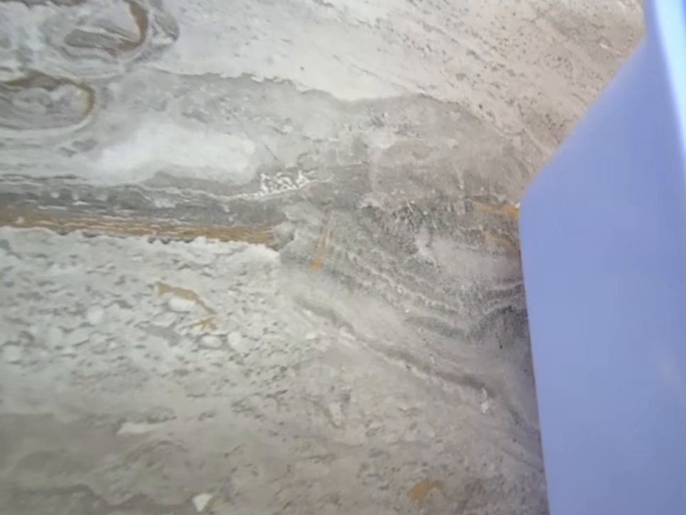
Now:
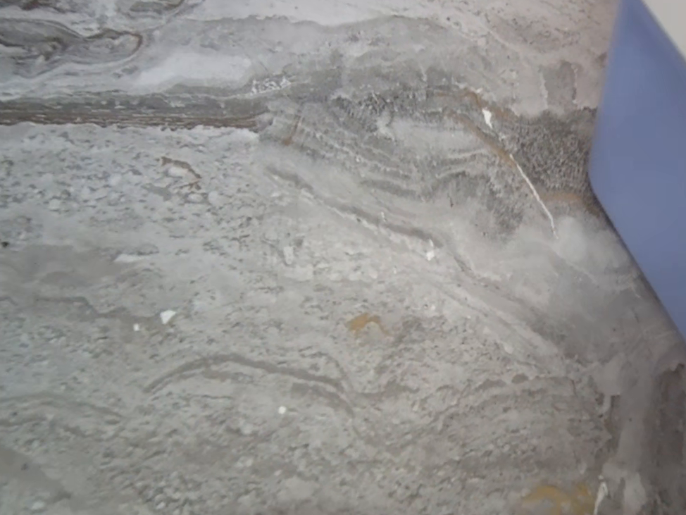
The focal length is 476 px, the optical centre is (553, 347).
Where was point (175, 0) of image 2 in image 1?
[133, 35]
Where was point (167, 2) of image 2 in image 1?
[122, 37]
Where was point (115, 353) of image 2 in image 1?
out of view
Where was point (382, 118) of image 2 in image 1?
[421, 236]
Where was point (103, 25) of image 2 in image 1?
[28, 65]
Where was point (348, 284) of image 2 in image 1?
[405, 445]
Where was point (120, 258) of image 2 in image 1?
[126, 428]
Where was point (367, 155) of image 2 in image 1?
[409, 284]
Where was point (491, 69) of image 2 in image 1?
[528, 178]
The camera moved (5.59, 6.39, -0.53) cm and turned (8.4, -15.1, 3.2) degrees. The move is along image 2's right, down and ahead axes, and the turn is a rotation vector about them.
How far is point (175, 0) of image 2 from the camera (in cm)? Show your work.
Same point in image 1: (133, 35)
Lens distortion: small, but non-square pixels can throw off triangulation
Depth ≈ 16.9 cm
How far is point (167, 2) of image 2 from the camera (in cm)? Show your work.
Same point in image 1: (122, 37)
Lens distortion: small, but non-square pixels can throw off triangulation
Depth ≈ 16.8 cm
